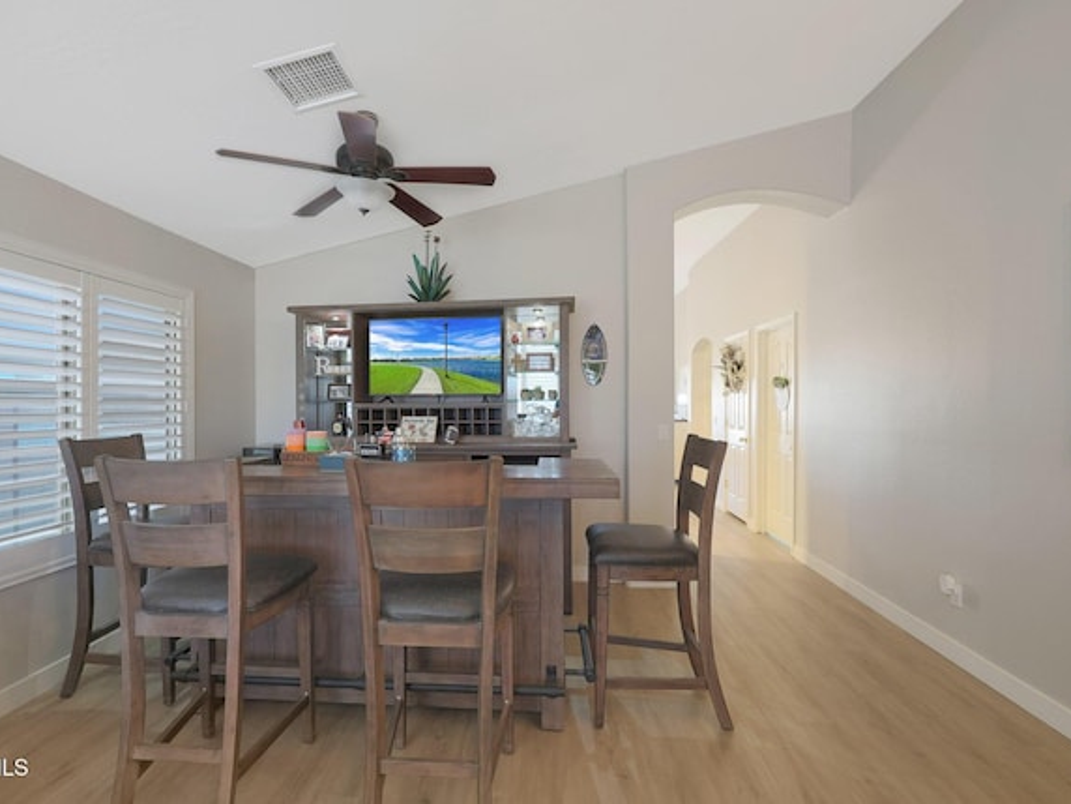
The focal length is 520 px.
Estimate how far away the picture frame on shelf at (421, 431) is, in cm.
291.5
